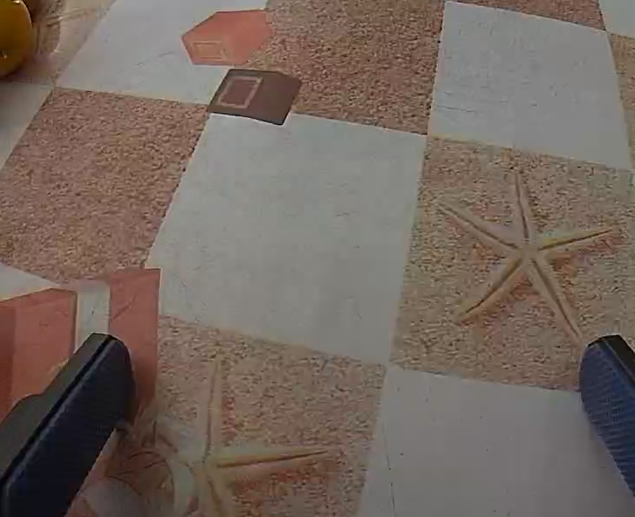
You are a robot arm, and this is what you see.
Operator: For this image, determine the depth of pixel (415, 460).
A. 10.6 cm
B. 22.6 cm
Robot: A
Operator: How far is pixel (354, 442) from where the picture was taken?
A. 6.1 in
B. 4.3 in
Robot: B
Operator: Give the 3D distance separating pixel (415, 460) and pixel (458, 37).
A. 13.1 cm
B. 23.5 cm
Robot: A
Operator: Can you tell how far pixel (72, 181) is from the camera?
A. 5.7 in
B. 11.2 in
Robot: A
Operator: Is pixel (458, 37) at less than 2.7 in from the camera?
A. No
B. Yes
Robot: A
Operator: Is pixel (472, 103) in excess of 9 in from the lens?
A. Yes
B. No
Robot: B
